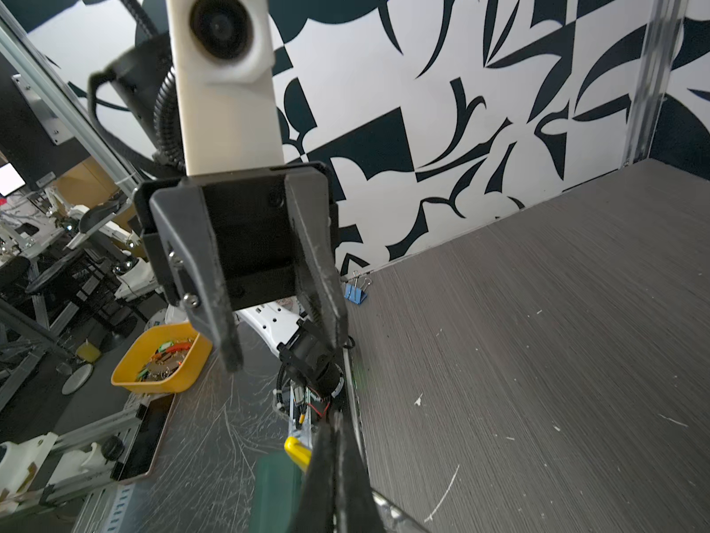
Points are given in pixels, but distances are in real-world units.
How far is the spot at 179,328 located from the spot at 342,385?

Best guess: 0.496 m.

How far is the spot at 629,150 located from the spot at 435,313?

Best guess: 0.582 m.

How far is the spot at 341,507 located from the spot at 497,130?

Best guess: 0.745 m.

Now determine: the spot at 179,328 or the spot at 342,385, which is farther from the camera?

The spot at 179,328 sits farther back.

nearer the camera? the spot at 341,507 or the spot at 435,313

the spot at 341,507

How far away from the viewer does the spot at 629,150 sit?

About 0.720 m from the camera.

